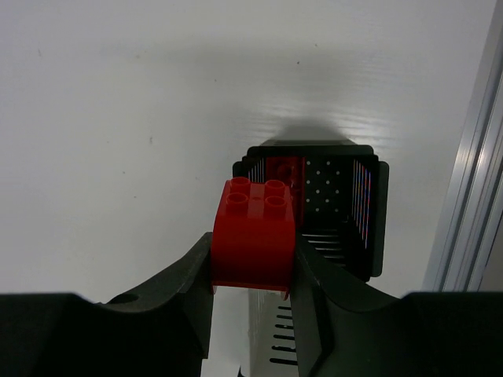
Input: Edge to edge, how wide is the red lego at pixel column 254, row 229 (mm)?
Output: 31 mm.
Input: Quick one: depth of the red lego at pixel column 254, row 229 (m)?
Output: 0.121 m.
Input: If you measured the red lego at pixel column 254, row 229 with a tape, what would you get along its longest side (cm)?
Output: 4.7 cm.
